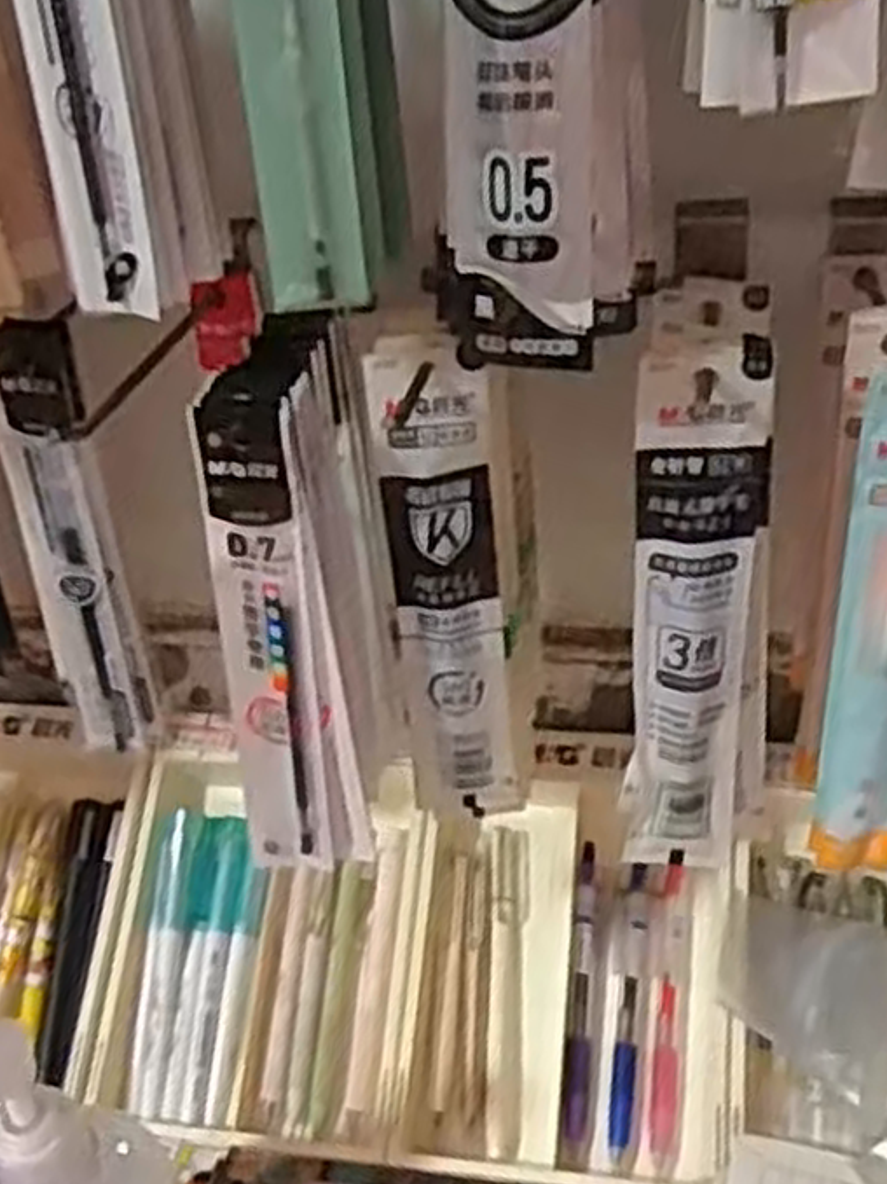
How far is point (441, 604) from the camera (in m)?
0.424
